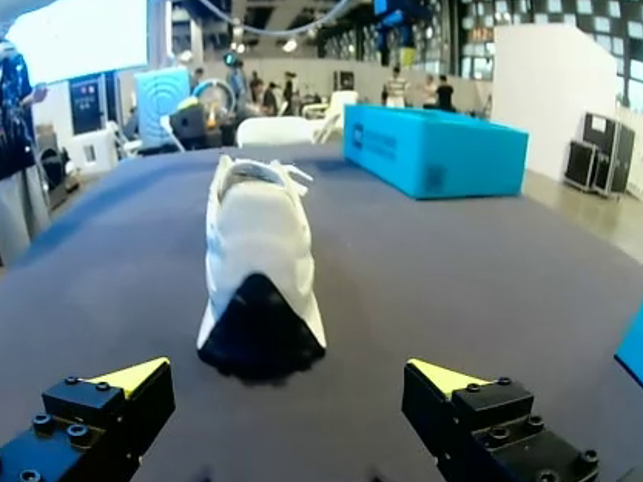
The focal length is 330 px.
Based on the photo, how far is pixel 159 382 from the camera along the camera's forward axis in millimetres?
104

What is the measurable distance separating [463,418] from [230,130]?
10.562 feet

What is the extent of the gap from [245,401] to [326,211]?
0.337m

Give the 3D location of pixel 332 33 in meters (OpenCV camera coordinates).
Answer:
(0.354, -4.726, 6.299)

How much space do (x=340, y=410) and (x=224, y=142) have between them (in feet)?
9.994

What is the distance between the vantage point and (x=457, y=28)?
514.6 centimetres

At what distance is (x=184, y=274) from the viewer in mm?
311

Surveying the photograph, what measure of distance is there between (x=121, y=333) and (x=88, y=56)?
1.929 m

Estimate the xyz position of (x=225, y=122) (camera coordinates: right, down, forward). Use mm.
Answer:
(-909, -1164, 2912)

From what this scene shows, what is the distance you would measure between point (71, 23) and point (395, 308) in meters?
2.123

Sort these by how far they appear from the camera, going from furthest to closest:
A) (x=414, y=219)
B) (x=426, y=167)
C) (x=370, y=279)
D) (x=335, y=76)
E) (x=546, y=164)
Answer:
(x=335, y=76), (x=546, y=164), (x=426, y=167), (x=414, y=219), (x=370, y=279)

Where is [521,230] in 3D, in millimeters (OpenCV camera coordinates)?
(324, -19, 451)

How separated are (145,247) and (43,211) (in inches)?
59.30

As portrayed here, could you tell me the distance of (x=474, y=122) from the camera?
2.356 feet

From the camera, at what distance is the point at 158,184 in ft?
2.011

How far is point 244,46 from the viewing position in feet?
18.872

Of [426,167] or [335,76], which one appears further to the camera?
[335,76]

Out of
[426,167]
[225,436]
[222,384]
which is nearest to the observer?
[225,436]

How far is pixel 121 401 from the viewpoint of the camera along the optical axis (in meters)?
0.074

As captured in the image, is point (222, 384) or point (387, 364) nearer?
point (222, 384)

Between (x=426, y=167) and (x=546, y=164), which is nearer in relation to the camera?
(x=426, y=167)

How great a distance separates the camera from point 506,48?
435.7 centimetres

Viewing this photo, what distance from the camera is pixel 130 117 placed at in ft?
12.167
